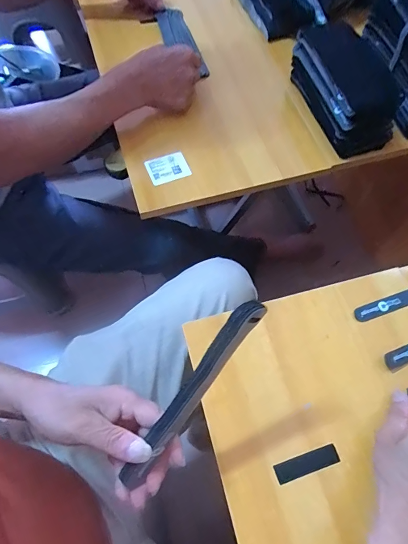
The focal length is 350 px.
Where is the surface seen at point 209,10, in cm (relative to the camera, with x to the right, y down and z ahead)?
(1.5, -53.3, 77.1)

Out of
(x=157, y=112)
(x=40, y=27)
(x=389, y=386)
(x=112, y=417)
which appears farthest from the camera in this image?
(x=40, y=27)

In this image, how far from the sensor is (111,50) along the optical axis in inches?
30.65

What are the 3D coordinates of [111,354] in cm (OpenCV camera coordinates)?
(-11.6, 10.7, 44.3)

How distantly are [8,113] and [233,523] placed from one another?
54.2 centimetres

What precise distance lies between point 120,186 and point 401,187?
841mm

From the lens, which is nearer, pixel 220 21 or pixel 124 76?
pixel 124 76

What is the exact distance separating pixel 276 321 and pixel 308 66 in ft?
1.415

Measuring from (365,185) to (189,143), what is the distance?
20.97 inches

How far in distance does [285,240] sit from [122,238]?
0.514 m

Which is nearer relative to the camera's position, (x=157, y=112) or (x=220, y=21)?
(x=157, y=112)

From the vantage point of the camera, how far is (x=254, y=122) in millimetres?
688

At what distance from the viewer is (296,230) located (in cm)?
100.6

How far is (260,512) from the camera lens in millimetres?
320

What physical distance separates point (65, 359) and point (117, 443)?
0.203 metres

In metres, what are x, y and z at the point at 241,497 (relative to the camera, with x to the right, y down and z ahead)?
(0.037, 0.228, 0.325)

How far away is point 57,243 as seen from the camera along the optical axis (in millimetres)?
648

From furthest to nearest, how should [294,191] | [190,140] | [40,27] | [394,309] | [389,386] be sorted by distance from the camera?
1. [40,27]
2. [294,191]
3. [190,140]
4. [394,309]
5. [389,386]

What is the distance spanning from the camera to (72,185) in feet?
3.851

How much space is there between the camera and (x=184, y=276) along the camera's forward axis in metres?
0.509

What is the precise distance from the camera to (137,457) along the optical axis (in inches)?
10.71

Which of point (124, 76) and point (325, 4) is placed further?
point (325, 4)

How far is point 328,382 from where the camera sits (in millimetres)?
385
